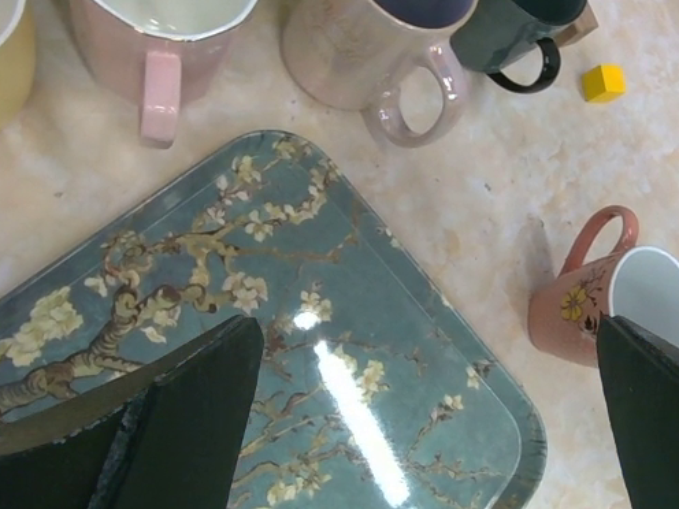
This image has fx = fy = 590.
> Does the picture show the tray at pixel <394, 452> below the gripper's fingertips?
Yes.
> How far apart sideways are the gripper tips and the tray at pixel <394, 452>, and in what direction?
2.1 cm to the left.
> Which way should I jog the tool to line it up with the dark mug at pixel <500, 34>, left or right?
The answer is right.
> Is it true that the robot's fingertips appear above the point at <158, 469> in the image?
Yes.
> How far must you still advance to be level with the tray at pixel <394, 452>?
Approximately 6.7 cm.
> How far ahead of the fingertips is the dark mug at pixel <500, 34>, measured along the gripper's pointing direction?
30.6 cm more.
